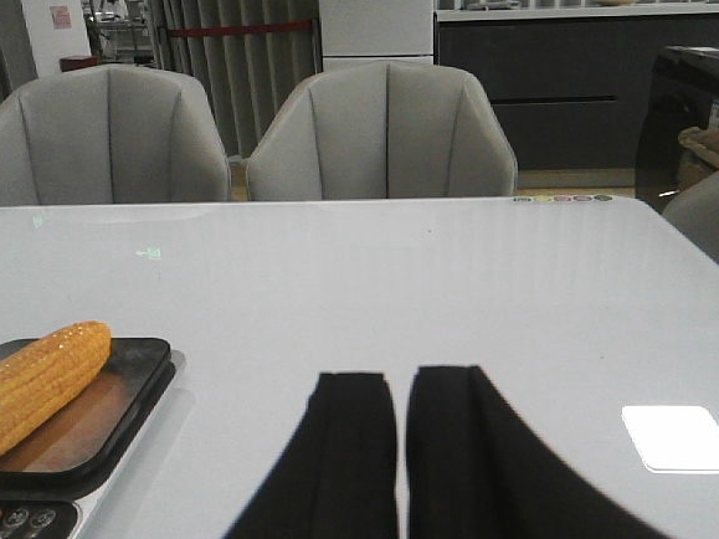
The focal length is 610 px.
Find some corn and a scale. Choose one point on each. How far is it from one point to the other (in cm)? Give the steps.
Corn: pixel (35, 381), depth ≈ 35.6 cm
Scale: pixel (51, 481), depth ≈ 33.3 cm
Gap across the image ≈ 5.3 cm
Depth gap = 35.6 − 33.3 = 2.3 cm
Distance = √(gap across the image² + depth gap²) = √(5.3² + 2.3²) = 5.8 cm
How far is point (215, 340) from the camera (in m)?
0.530
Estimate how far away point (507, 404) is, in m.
0.105
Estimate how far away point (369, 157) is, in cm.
118.1
